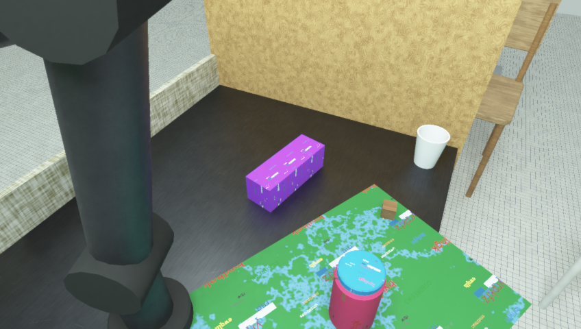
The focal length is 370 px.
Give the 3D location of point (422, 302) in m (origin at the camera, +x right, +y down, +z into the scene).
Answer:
(0.241, 0.252, 0.671)

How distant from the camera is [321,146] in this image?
35.65 inches

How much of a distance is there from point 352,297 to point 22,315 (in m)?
0.58

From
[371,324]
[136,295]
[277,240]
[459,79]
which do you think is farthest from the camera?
[459,79]

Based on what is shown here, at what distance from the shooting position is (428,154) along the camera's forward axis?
36.02 inches

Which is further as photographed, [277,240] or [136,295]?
[277,240]

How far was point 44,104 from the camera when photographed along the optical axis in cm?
241.8

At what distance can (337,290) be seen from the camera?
56.6cm

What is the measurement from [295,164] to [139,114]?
0.55m

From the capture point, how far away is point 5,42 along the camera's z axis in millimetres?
292

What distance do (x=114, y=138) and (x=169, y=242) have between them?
0.855 feet

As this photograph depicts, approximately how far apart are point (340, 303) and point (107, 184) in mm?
390

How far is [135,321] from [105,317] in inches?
5.03

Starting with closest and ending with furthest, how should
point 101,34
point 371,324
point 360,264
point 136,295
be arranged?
point 101,34
point 136,295
point 360,264
point 371,324

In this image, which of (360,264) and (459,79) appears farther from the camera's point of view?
(459,79)

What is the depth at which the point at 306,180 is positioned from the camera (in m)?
0.91

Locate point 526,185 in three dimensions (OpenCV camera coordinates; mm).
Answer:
(1209, 107, 1882)

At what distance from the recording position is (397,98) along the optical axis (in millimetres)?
1011

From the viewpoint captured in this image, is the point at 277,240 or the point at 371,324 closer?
the point at 371,324

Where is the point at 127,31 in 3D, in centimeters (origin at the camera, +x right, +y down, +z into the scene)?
(-11.3, -9.2, 25.4)

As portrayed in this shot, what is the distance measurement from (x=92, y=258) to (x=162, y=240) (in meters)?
0.09

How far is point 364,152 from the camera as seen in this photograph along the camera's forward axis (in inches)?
39.40

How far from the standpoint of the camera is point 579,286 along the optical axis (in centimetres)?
144.9
